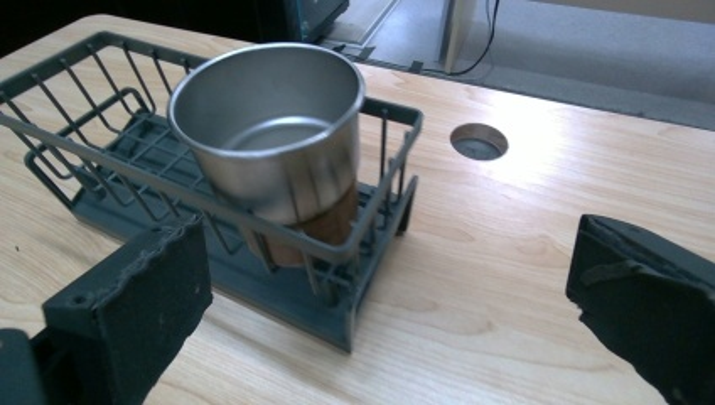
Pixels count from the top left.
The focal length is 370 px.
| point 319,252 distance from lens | 135 mm |
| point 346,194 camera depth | 163 mm |
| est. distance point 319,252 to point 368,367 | 102 mm |
